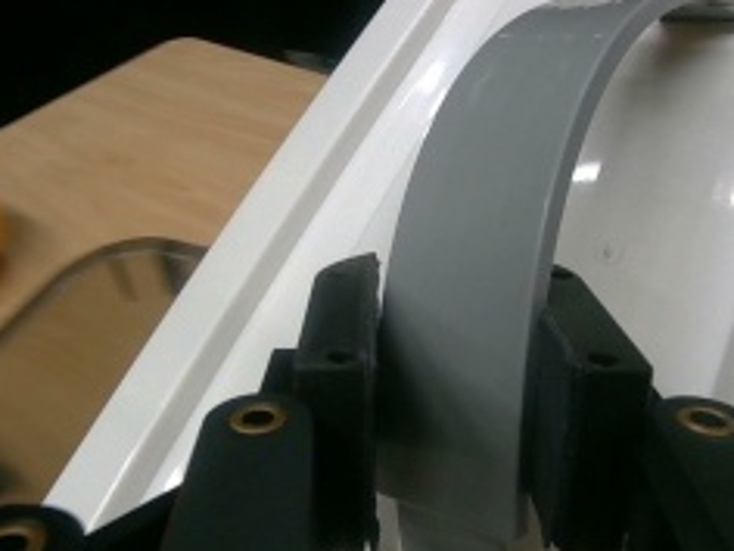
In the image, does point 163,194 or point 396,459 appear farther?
point 163,194

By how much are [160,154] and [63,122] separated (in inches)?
4.99

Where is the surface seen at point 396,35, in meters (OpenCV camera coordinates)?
(0.009, -0.075, 0.212)

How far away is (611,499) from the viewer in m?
0.076

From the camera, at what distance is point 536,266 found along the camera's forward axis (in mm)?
84

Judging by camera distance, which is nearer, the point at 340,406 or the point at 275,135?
the point at 340,406

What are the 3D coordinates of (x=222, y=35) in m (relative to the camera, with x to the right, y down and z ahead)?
(-0.305, -0.506, 1.436)

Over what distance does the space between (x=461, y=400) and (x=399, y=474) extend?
0.016 metres

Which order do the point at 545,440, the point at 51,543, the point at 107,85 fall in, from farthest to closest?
the point at 107,85
the point at 545,440
the point at 51,543

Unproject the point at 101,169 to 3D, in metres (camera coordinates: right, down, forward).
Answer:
(-0.218, -0.087, 0.558)

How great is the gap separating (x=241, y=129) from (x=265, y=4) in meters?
1.063

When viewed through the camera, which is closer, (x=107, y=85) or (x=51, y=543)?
(x=51, y=543)

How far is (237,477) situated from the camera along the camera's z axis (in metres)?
0.063

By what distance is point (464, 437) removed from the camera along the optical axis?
0.089 meters

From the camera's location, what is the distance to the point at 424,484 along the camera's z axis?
93 millimetres

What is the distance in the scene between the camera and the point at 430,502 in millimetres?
93

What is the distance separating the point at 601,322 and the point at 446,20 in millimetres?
167

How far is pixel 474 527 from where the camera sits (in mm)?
89

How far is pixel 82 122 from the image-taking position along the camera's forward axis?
0.622 m

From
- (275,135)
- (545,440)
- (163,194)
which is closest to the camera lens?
(545,440)

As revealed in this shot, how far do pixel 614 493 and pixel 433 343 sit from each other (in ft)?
0.094

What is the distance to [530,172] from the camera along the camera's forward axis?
0.286ft

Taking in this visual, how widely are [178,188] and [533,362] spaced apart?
0.479 meters
